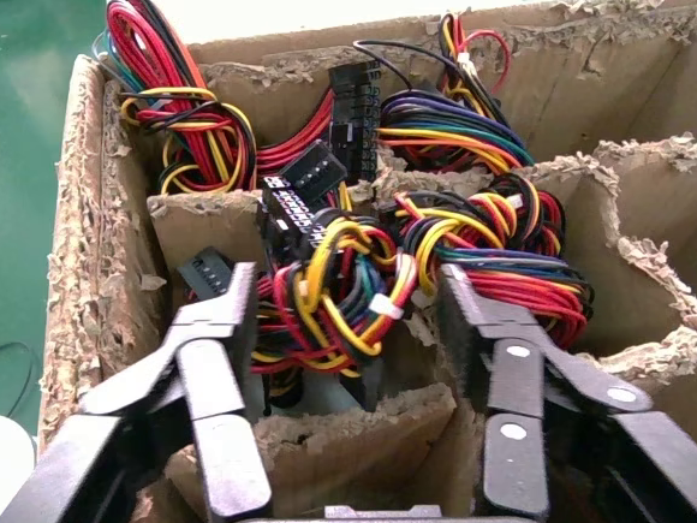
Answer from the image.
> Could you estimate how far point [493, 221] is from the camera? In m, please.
0.197
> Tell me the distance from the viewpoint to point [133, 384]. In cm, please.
10.0
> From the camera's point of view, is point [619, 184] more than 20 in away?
nope
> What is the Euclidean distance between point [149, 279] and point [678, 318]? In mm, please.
195
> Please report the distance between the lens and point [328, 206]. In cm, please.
19.3
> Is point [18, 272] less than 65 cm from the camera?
nope
